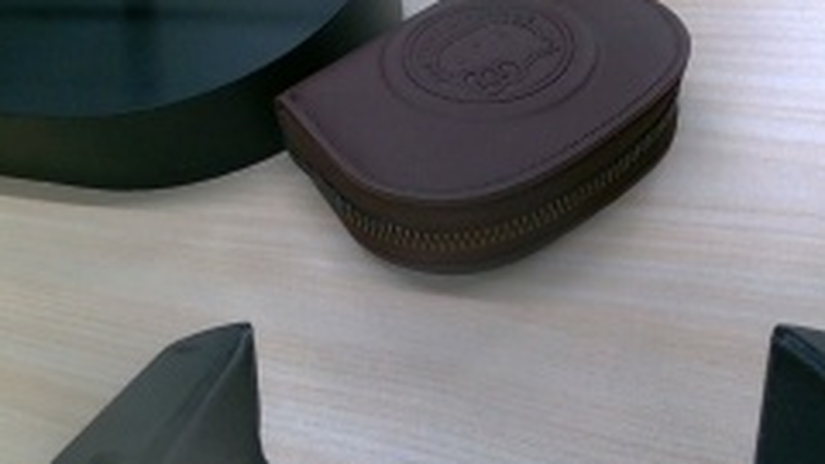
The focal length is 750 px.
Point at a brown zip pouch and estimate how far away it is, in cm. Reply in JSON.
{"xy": [486, 125], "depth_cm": 18.8}
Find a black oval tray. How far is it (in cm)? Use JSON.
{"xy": [46, 46], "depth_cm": 29.3}
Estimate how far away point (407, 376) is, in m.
0.18
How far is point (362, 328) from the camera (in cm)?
19.0
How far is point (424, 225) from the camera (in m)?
0.18
